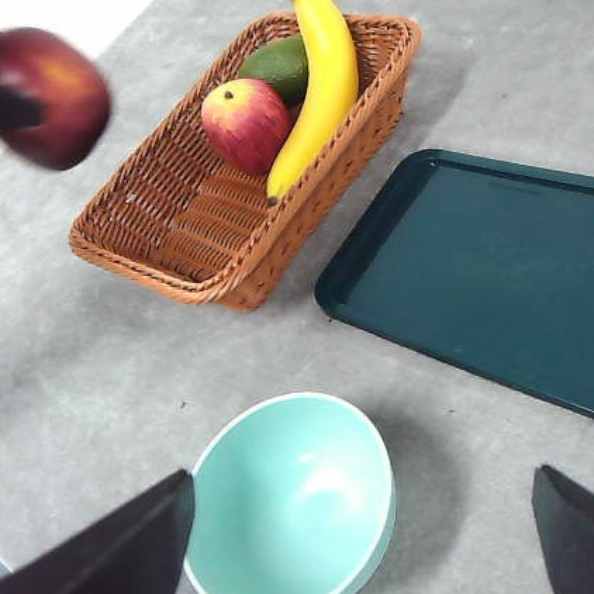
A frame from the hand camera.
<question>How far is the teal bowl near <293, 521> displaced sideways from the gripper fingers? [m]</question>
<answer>Left by 0.042m</answer>
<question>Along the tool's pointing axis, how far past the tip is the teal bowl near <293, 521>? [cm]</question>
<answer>20.9cm</answer>
